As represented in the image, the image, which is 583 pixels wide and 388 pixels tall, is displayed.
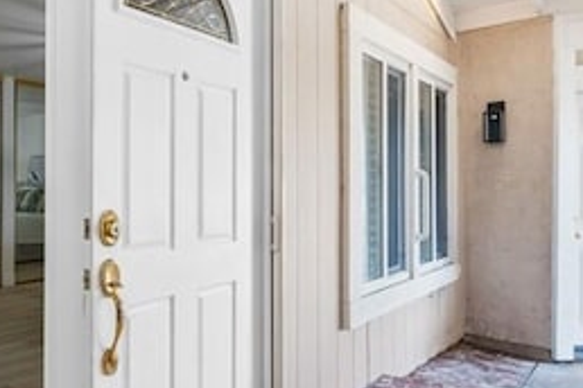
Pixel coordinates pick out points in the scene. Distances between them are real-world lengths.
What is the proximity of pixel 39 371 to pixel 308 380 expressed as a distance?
179 centimetres

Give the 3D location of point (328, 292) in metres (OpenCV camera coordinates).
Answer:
(0.15, 0.52, 2.96)

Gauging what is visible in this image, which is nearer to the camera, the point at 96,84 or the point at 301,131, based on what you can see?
the point at 96,84

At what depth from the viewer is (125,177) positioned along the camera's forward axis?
5.17 feet

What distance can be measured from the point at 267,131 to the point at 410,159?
6.03 feet

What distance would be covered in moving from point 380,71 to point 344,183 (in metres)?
0.91

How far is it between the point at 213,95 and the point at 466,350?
3.41 metres

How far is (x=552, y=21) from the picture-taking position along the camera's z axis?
4.43 meters

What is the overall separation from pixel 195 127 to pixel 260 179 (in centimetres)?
50

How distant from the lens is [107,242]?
1492 mm

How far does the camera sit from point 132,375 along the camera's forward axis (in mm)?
1609

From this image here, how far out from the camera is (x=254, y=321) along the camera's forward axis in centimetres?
227

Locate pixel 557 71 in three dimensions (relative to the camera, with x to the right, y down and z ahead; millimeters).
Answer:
(1864, -916, 4394)

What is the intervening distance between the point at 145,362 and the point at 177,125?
78 cm

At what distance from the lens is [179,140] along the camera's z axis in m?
1.78

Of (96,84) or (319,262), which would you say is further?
(319,262)

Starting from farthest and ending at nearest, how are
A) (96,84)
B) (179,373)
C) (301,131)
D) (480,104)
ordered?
1. (480,104)
2. (301,131)
3. (179,373)
4. (96,84)

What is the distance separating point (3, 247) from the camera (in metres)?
5.54

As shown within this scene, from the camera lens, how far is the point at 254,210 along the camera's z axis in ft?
7.40

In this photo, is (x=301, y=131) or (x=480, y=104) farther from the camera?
(x=480, y=104)

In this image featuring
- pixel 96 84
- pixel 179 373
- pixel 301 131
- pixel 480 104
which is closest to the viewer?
pixel 96 84

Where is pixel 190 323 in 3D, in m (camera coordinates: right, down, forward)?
(-0.37, 0.45, 1.84)

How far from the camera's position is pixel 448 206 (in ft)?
14.9
